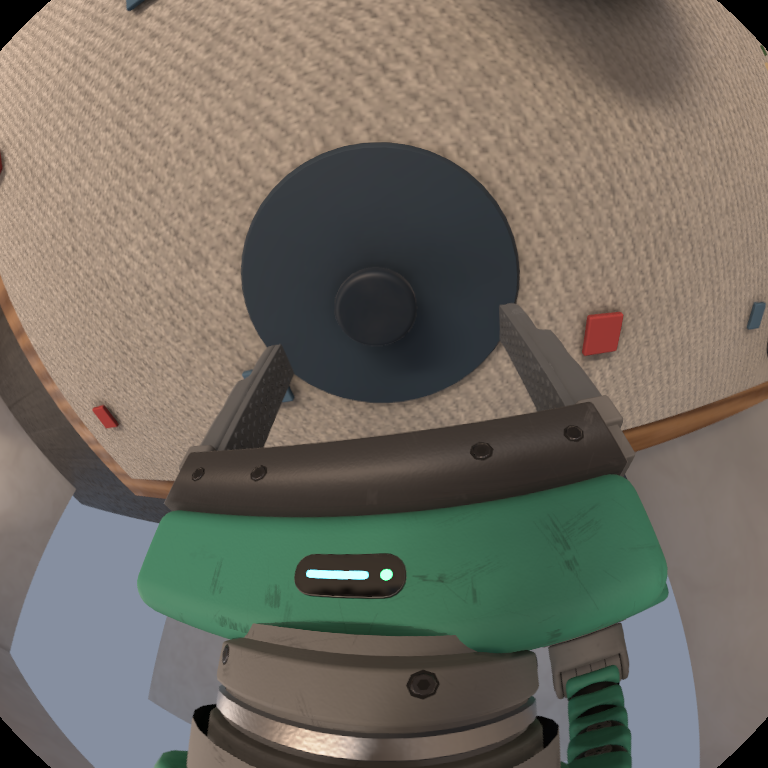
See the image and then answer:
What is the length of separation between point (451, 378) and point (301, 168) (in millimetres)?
182

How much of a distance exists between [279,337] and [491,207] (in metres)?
0.17

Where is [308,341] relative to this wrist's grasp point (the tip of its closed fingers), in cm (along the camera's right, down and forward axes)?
(-5.8, -0.9, 6.6)

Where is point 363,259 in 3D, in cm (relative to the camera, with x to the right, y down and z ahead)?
(-1.3, -7.7, 18.0)

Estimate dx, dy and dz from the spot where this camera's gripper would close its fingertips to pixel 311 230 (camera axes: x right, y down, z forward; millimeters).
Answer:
(-47, -72, 17)

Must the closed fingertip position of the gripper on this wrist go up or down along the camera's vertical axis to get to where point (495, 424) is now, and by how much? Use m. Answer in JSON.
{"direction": "down", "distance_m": 0.031}

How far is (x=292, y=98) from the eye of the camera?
118 mm

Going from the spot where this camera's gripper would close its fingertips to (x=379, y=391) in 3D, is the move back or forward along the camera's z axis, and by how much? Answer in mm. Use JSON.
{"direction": "forward", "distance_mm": 93}

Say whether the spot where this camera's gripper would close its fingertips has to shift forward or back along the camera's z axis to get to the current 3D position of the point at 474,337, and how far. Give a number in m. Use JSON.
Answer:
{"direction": "forward", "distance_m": 0.060}

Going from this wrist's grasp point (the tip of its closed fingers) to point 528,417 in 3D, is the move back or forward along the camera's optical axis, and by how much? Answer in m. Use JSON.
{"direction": "back", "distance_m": 0.089}

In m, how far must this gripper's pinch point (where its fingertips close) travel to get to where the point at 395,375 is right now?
0.08

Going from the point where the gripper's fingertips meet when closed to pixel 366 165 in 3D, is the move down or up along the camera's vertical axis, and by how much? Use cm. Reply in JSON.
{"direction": "up", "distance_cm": 10.2}

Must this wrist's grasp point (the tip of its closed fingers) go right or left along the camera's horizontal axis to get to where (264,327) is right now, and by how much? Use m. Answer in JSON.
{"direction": "left", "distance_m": 0.090}

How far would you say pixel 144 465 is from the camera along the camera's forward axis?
35.3cm

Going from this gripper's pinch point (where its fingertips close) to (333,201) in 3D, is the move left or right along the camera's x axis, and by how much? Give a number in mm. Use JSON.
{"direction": "left", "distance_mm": 33}

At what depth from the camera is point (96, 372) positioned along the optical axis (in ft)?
0.81

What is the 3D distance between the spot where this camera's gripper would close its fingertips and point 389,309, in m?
0.03

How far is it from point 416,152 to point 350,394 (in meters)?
0.18

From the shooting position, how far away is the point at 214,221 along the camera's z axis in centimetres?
16.5

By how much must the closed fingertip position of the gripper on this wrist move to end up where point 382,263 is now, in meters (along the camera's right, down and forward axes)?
(-0.004, -0.053, 0.030)
